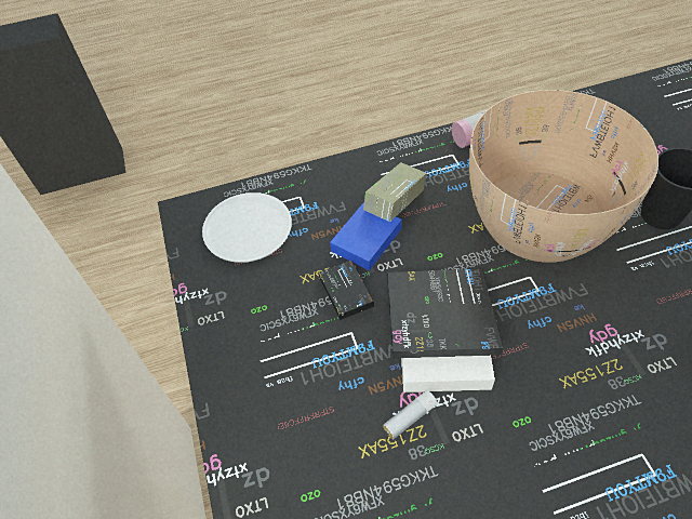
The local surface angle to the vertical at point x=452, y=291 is 76°.
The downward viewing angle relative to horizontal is 53°.
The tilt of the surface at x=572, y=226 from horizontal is 87°.
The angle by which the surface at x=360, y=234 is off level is 0°.
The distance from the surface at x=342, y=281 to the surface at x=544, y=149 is 39 centimetres.
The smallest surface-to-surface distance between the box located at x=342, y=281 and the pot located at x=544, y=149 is 19 centimetres.
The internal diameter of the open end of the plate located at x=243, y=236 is 13 centimetres.
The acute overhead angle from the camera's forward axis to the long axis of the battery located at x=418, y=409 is 57°.
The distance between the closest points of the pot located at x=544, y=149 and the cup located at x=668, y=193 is 2 centimetres.
